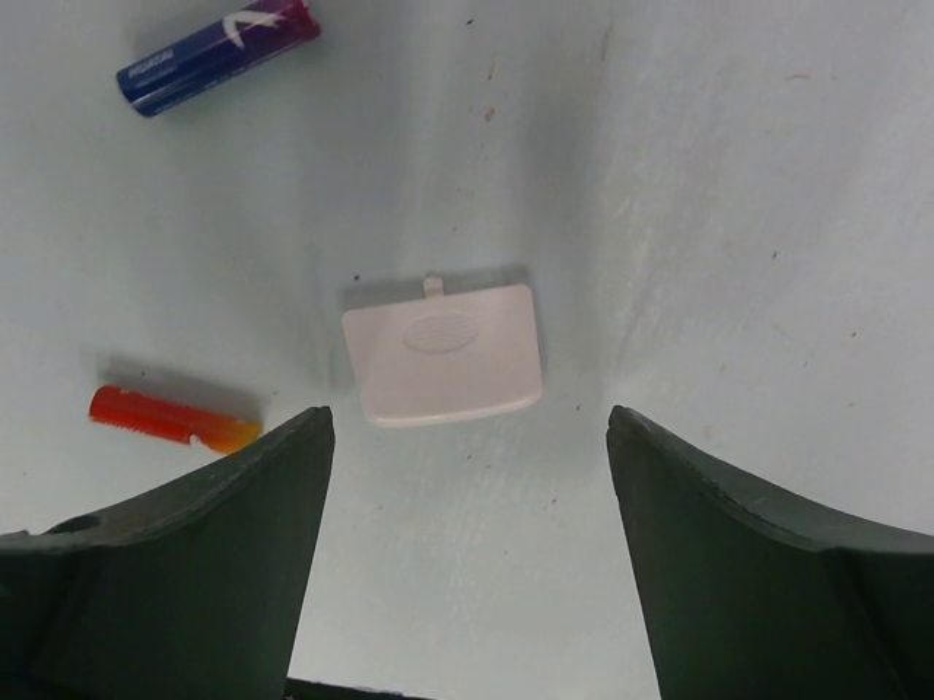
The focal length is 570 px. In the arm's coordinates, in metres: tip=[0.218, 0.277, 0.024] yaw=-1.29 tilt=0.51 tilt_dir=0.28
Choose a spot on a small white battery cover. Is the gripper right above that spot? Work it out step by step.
Small white battery cover: pixel (442, 353)
Where the gripper would land: (469, 398)
Gap right in the picture ~ -0.007 m
Gap up in the picture ~ 0.013 m
Picture right, in the arm's axes = (cos(yaw), sin(yaw)) = (cos(-1.29), sin(-1.29)) = (0.277, -0.961)
Picture up, in the arm's axes = (-sin(yaw), cos(yaw)) = (0.961, 0.277)
Move = gap right * picture right + gap up * picture up = -0.007 * (0.277, -0.961) + 0.013 * (0.961, 0.277) = (0.011, 0.010) m
New position = tip + move = (0.218, 0.277) + (0.011, 0.010) = (0.229, 0.287) m
Length of the move = sqrt(0.011**2 + 0.010**2) = 0.015 m
Lined up (within 0.02 m)? 0.015 < 0.02, so yes
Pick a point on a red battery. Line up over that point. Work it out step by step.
Red battery: pixel (172, 416)
Where the gripper would land: (469, 398)
Gap right in the picture ~ -0.079 m
Gap up in the picture ~ 0.000 m
Picture right, in the arm's axes = (cos(yaw), sin(yaw)) = (cos(-1.29), sin(-1.29)) = (0.277, -0.961)
Picture up, in the arm's axes = (-sin(yaw), cos(yaw)) = (0.961, 0.277)
Move = gap right * picture right + gap up * picture up = -0.079 * (0.277, -0.961) + 0.000 * (0.961, 0.277) = (-0.022, 0.076) m
New position = tip + move = (0.218, 0.277) + (-0.022, 0.076) = (0.196, 0.353) m
Length of the move = sqrt((-0.022)**2 + 0.076**2) = 0.079 m
Lined up before the move (within 0.02 m)? 0.079 >= 0.02, so no
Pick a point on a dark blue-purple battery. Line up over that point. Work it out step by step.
Dark blue-purple battery: pixel (219, 56)
Where the gripper would land: (469, 398)
Gap right in the picture ~ -0.050 m
Gap up in the picture ~ 0.085 m
Picture right, in the arm's axes = (cos(yaw), sin(yaw)) = (cos(-1.29), sin(-1.29)) = (0.277, -0.961)
Picture up, in the arm's axes = (-sin(yaw), cos(yaw)) = (0.961, 0.277)
Move = gap right * picture right + gap up * picture up = -0.050 * (0.277, -0.961) + 0.085 * (0.961, 0.277) = (0.068, 0.072) m
New position = tip + move = (0.218, 0.277) + (0.068, 0.072) = (0.286, 0.349) m
Length of the move = sqrt(0.068**2 + 0.072**2) = 0.099 m
Lined up before the move (within 0.02 m)? 0.099 >= 0.02, so no
